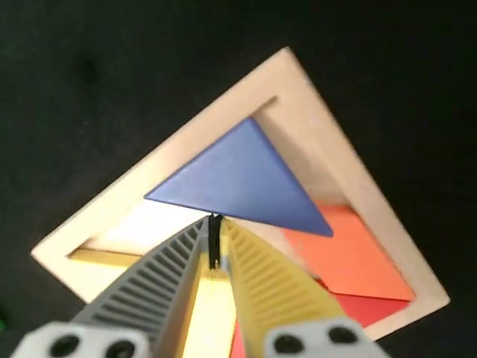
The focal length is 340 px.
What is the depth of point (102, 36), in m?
0.104
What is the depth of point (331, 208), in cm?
12.1
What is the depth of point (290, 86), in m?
0.104
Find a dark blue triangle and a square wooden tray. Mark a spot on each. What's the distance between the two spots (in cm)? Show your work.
Dark blue triangle: at (238, 178), depth ≈ 11.3 cm
Square wooden tray: at (327, 126), depth ≈ 10.9 cm
Offset in the image plane ≈ 3.3 cm
Depth offset = 11.3 - 10.9 = 0.4 cm
Distance = √(offset in the image plane² + depth offset²) = √(3.3² + 0.4²) = 3.3 cm
